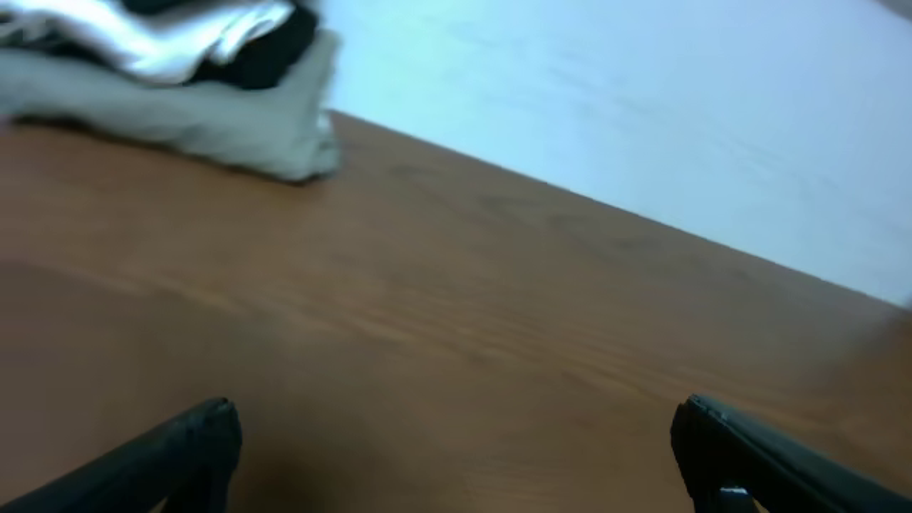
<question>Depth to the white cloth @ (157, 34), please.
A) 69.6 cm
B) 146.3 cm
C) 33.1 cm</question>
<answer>C)</answer>
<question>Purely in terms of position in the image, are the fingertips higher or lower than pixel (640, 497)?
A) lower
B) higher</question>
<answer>B)</answer>
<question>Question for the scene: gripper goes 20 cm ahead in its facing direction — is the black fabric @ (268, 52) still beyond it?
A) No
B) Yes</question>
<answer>B)</answer>
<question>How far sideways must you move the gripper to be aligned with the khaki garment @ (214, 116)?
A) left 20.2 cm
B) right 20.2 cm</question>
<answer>A)</answer>
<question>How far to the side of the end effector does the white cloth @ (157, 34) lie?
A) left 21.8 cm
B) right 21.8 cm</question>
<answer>A)</answer>
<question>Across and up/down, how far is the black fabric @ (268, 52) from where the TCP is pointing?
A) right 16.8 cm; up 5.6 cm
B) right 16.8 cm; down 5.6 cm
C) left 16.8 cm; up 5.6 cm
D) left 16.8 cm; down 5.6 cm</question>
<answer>C)</answer>
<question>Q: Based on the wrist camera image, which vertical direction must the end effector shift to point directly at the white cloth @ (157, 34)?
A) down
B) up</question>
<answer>B)</answer>
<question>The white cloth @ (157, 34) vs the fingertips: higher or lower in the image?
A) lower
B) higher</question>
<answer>B)</answer>
